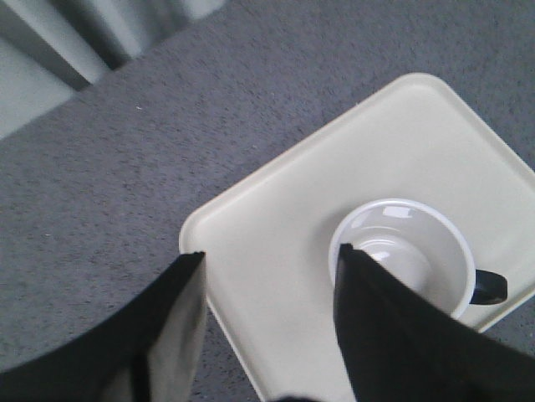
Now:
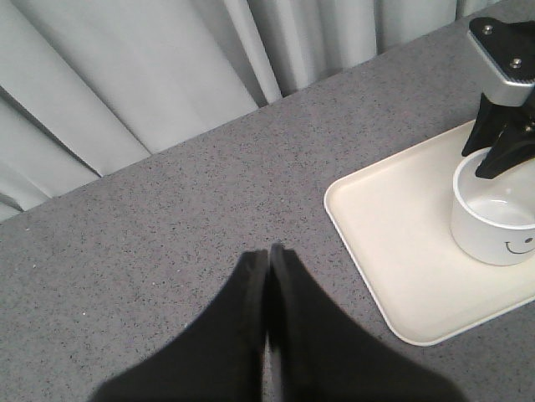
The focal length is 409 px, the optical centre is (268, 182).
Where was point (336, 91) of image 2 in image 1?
[180, 62]
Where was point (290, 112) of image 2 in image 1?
[120, 99]
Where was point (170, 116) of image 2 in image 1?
out of view
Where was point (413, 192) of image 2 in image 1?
[289, 213]
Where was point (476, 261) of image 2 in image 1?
hidden
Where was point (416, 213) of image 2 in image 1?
[295, 244]
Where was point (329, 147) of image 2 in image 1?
[179, 153]
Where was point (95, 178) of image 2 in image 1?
out of view
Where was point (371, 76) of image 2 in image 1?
[224, 36]
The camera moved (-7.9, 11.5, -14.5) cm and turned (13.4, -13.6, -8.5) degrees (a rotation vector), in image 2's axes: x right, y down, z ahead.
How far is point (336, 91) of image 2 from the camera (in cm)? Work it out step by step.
Match in image 1: (180, 62)
Lens distortion: small
Without the rotation = (180, 62) rotated by (-13.4, 13.6, 8.5) degrees = (291, 158)
Disparity in y = 158 - 91 = 67 px
Pixels from centre = 158 - 182 = -24 px
Depth = (focal length * move down - pixels from centre * move ahead) / disparity = (409 * 11.5 - (-24) * (-14.5)) / 67 = (4703.5 - 348) / 67 = 4355.5 / 67 = 65.0 cm
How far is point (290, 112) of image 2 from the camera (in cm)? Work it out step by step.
Match in image 1: (120, 99)
Lens distortion: small
Without the rotation = (120, 99) rotated by (-13.4, 13.6, 8.5) degrees = (231, 185)
Disparity in y = 185 - 112 = 73 px
Pixels from centre = 185 - 182 = 3 px
Depth = (focal length * move down - pixels from centre * move ahead) / disparity = (409 * 11.5 - 3 * (-14.5)) / 73 = (4703.5 - (-43.5)) / 73 = 4747 / 73 = 65.0 cm
